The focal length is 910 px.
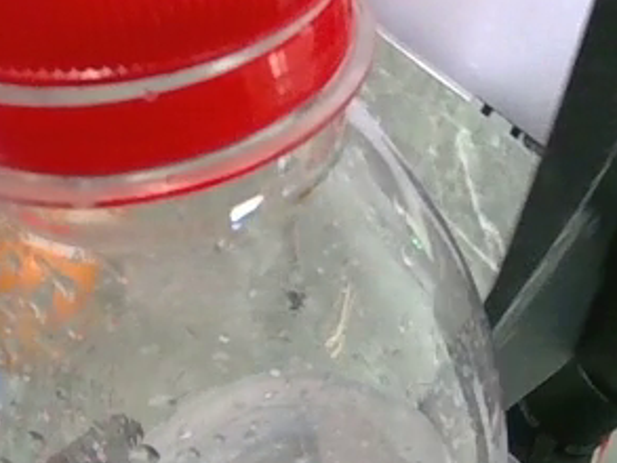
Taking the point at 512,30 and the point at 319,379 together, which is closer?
the point at 319,379

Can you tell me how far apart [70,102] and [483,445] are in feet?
0.156

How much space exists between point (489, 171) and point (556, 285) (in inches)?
18.52

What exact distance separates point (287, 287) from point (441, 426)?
1.9cm

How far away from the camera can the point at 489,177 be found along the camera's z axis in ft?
2.208

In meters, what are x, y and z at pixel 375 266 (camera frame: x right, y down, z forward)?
(0.005, 0.003, 0.070)

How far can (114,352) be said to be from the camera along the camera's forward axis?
0.216ft

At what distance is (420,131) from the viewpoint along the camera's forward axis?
2.193 ft

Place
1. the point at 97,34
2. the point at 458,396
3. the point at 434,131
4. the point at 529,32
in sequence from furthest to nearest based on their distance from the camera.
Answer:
the point at 529,32
the point at 434,131
the point at 458,396
the point at 97,34

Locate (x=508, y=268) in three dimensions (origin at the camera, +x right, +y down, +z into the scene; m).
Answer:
(0.047, 0.009, 0.213)

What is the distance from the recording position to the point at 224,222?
0.063 meters

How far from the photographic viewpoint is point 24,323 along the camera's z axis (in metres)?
0.068

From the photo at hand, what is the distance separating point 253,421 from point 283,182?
0.018 meters

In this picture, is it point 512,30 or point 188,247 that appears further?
point 512,30

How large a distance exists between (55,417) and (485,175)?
2.045 feet

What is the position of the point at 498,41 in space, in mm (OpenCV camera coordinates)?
(153, -151, 744)

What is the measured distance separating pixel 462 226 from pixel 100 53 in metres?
0.586

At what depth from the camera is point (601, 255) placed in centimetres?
22.9

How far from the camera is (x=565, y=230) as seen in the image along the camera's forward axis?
0.212m

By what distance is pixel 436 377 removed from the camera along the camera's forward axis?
0.239 feet

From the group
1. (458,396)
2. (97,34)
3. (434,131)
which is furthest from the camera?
(434,131)

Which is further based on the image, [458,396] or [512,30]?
[512,30]

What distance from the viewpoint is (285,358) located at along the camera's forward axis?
0.067 m
